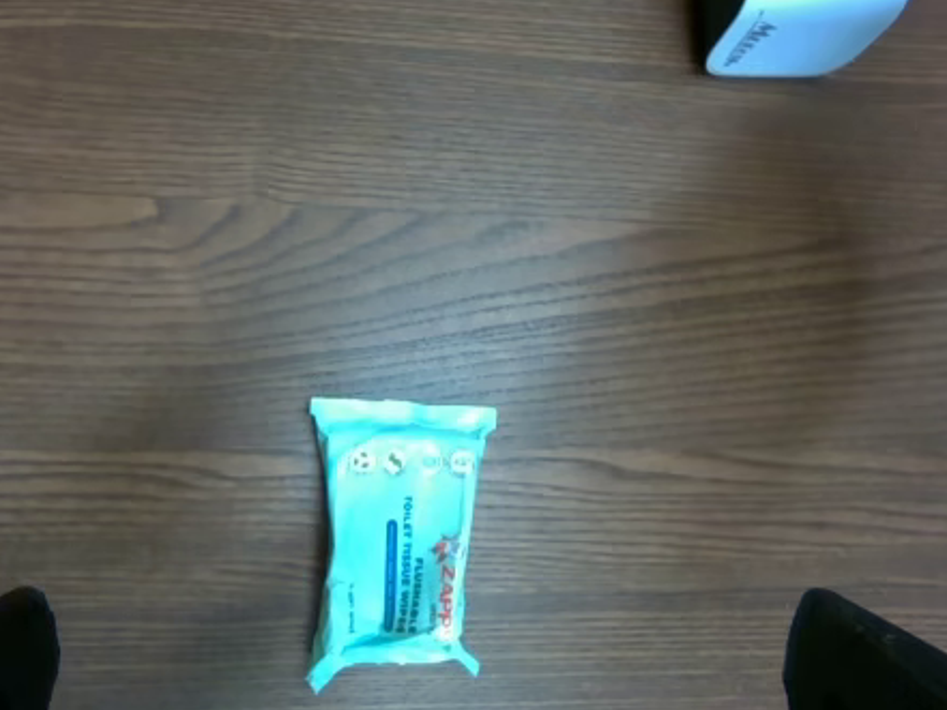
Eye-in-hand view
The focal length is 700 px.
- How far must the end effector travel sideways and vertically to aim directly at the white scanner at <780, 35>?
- 7.5 inches right; 3.0 inches up.
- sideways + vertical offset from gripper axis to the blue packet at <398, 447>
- 0.2 inches left; 3.9 inches down.
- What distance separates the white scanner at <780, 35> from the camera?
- 14.0 inches.
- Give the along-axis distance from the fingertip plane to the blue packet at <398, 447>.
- 8.2 inches.
